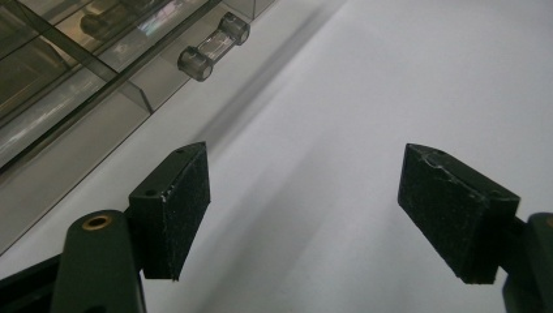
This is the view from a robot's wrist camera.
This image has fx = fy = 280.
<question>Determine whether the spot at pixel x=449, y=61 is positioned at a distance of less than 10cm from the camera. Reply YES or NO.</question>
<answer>NO</answer>
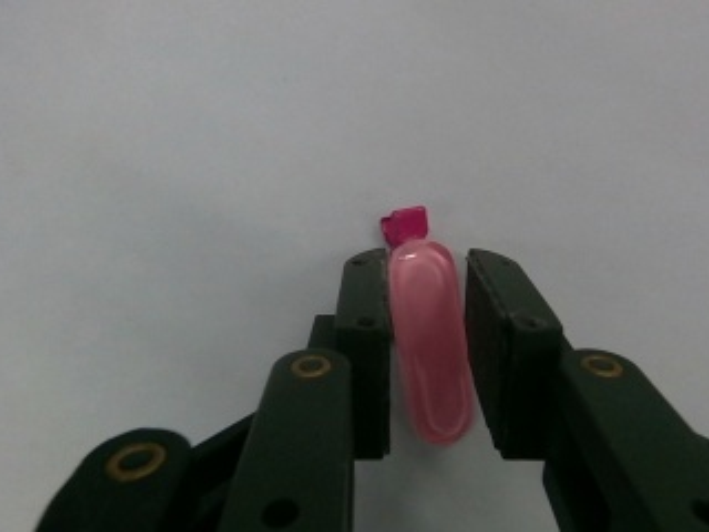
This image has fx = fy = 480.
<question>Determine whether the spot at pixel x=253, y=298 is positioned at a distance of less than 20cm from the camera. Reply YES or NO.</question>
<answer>YES</answer>
